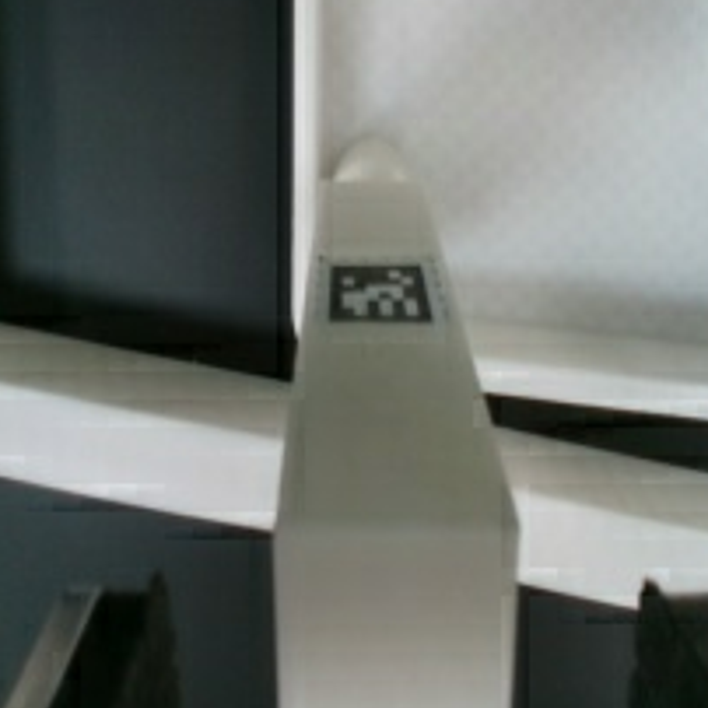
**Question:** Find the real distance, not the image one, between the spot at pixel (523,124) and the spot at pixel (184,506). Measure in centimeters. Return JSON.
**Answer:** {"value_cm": 14.2}

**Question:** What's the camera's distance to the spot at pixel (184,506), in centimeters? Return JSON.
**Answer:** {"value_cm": 19.6}

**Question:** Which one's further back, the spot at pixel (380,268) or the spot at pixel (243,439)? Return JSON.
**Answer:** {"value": "spot at pixel (243,439)"}

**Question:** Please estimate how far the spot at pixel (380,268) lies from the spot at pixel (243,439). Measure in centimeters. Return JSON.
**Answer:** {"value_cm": 8.8}

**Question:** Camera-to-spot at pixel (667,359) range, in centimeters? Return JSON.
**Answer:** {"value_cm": 19.6}

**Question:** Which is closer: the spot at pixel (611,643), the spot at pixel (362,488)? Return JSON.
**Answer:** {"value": "spot at pixel (362,488)"}

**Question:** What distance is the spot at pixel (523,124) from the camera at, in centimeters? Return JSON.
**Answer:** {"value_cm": 19.5}

